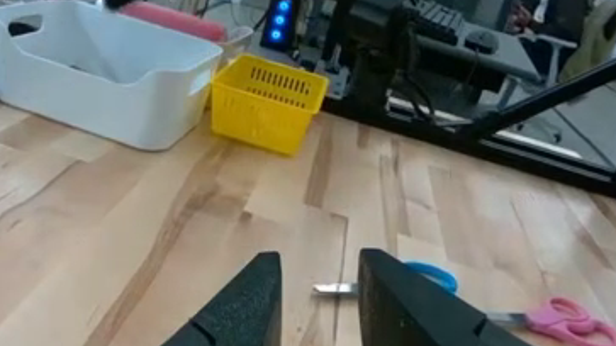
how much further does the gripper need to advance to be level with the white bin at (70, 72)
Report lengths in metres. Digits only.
0.388

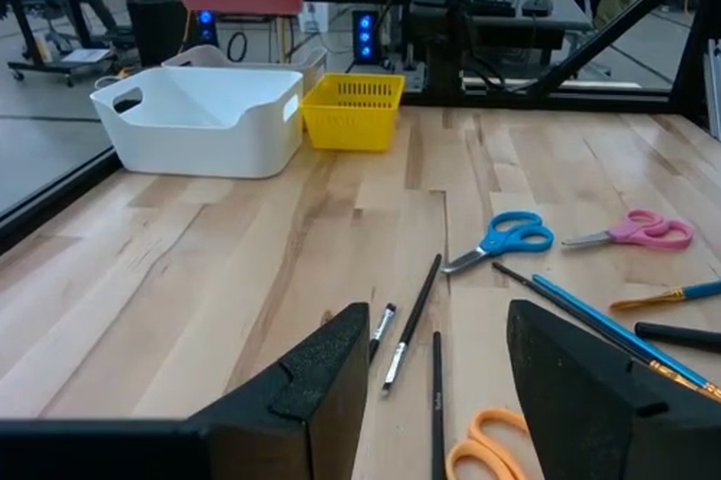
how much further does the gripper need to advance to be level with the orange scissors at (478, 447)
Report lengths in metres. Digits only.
0.087

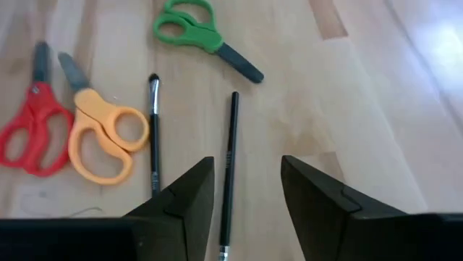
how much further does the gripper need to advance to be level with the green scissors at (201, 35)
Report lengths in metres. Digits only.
0.122

